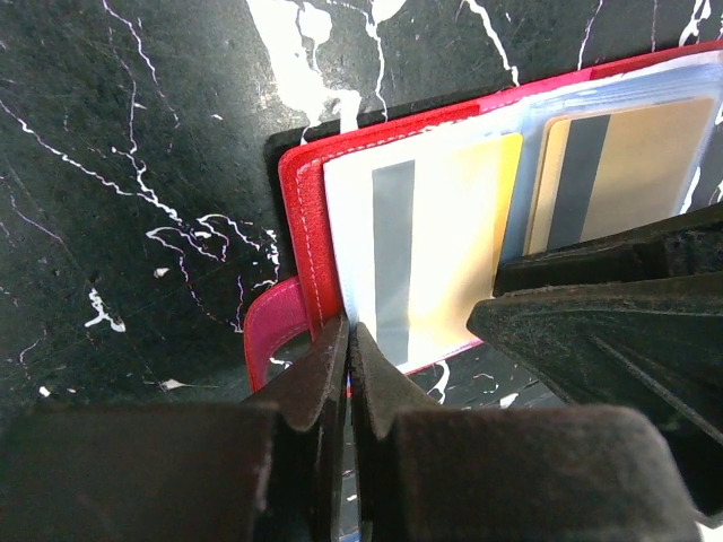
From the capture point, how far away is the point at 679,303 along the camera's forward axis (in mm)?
101

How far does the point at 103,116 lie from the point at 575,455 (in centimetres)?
10.6

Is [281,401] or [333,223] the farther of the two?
[333,223]

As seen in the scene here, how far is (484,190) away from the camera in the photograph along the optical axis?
0.139 metres

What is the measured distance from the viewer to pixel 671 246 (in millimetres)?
128

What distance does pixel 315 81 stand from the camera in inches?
4.24

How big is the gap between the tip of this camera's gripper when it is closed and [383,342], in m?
0.017

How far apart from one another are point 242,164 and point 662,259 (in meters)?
0.124

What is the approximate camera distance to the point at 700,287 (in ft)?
0.329

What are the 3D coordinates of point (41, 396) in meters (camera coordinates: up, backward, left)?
(-0.035, -0.126, 0.090)

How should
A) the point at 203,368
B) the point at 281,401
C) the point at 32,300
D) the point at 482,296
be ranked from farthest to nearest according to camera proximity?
the point at 482,296 → the point at 203,368 → the point at 32,300 → the point at 281,401

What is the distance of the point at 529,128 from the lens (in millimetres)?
133

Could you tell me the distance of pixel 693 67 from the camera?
14.4 cm

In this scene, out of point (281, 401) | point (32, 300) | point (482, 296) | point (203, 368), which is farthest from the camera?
point (482, 296)

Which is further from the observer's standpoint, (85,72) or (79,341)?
(79,341)

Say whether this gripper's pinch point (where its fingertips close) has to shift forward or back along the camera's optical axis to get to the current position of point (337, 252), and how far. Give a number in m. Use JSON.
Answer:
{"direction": "back", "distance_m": 0.020}

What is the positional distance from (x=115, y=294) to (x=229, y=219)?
0.037 meters

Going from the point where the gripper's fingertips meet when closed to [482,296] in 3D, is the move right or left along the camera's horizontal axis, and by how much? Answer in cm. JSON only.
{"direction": "right", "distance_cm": 5.0}

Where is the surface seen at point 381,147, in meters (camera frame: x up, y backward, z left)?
(0.034, -0.118, -0.007)

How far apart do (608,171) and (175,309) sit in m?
0.148

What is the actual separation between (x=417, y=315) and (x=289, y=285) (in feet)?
0.163

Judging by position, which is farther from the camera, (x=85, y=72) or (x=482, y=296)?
(x=482, y=296)

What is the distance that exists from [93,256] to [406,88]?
92 mm

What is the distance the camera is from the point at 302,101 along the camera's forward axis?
4.29 inches

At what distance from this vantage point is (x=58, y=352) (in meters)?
0.121

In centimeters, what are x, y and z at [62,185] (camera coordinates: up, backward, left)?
(2.0, -9.9, 6.6)

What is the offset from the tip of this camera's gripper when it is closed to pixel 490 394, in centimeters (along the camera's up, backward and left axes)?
(-4.2, -7.2, -7.1)
